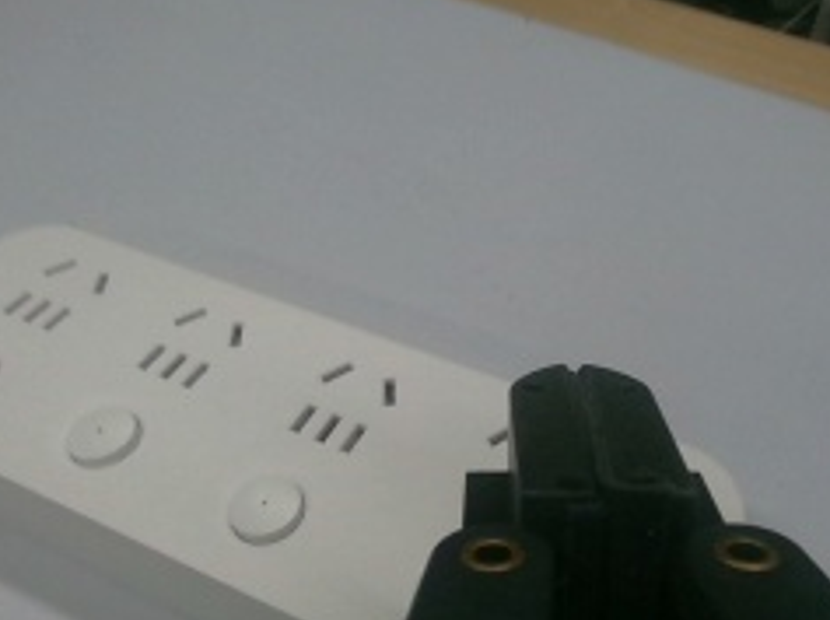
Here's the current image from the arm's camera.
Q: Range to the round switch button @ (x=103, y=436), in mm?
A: 162
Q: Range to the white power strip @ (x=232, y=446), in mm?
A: 163
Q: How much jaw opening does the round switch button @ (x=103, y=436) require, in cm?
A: 1.5
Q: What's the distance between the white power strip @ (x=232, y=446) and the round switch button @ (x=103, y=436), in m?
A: 0.028
